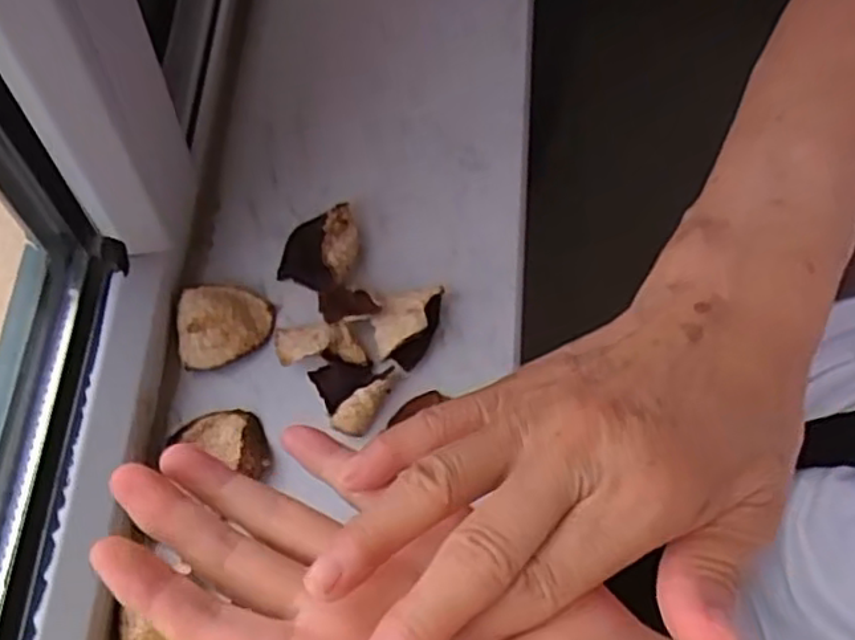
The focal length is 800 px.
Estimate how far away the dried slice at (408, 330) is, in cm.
35.5
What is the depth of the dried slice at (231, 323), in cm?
35.3
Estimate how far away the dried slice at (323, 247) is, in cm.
36.9
